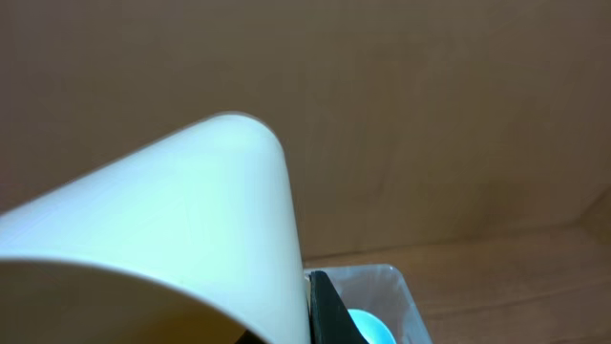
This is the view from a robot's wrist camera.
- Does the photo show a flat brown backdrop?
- Yes
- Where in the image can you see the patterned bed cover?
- I don't see a patterned bed cover.
